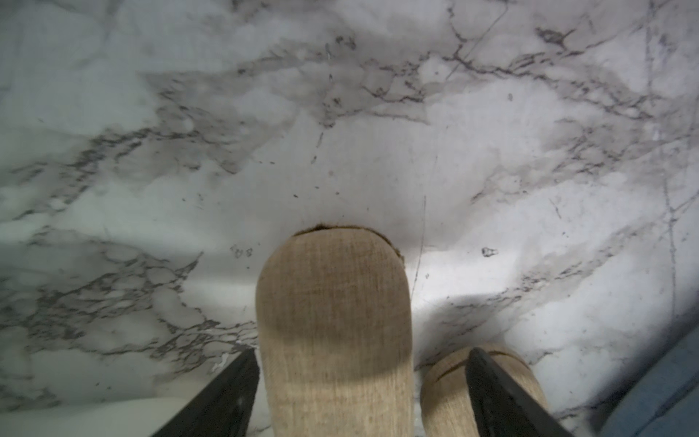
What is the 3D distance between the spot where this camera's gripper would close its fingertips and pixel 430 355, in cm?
5.1

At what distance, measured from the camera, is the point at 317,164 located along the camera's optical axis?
0.326ft

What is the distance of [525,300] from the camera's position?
0.122 metres

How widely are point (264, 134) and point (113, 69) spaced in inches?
2.15

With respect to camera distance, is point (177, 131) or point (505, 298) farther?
point (505, 298)

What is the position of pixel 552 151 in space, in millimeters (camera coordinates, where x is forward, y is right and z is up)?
(104, 84, 28)

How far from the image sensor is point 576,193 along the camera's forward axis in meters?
0.109

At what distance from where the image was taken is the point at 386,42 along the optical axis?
9.0 cm

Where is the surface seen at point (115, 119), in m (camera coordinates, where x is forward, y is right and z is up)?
(0.091, -0.089, 0.036)

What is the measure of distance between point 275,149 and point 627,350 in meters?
0.207

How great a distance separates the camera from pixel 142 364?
0.379 ft

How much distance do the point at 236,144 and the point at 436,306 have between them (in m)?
0.111

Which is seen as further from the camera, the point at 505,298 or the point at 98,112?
the point at 505,298

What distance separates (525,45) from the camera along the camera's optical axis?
9.3cm

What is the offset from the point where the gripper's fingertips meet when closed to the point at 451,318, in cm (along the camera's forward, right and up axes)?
(2.6, 4.8, 0.6)

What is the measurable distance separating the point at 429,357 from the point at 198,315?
0.374 ft

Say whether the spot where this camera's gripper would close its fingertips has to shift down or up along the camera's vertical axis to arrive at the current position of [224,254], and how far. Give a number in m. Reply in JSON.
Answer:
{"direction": "up", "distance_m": 0.037}

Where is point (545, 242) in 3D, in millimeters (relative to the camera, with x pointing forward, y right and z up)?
(114, 89, -9)

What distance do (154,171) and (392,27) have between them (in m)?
0.105

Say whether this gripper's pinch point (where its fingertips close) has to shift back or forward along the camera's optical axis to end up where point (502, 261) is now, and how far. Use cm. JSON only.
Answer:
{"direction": "forward", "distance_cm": 2.0}

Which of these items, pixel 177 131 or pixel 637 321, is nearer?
pixel 177 131

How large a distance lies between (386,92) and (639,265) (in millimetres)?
148

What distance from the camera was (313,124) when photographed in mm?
96

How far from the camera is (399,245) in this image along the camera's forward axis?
110mm

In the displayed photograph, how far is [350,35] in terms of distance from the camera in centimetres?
8.9
